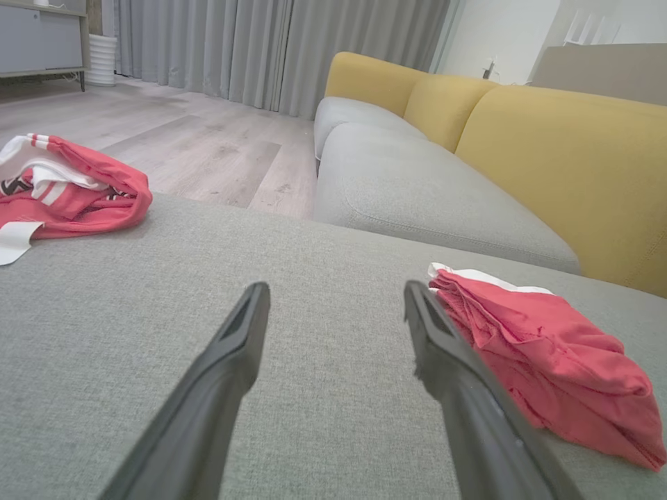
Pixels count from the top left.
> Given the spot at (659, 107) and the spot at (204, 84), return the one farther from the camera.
The spot at (204, 84).
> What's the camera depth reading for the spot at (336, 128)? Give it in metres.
1.52 metres.
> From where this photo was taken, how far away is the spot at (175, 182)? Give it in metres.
1.41 metres.
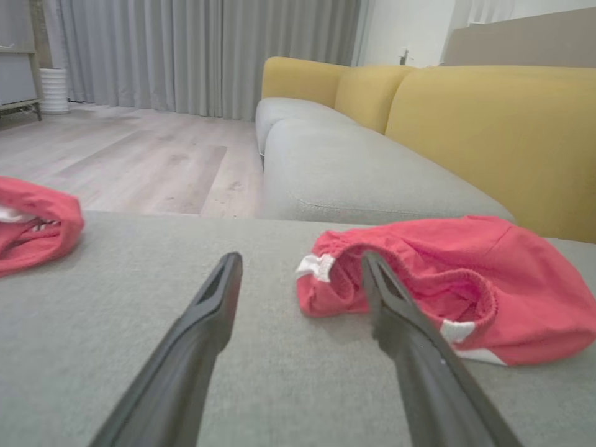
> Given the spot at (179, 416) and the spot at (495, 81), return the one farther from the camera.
The spot at (495, 81).
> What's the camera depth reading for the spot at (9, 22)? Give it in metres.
2.30 metres.
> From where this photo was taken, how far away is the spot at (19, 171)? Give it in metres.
1.40 metres.
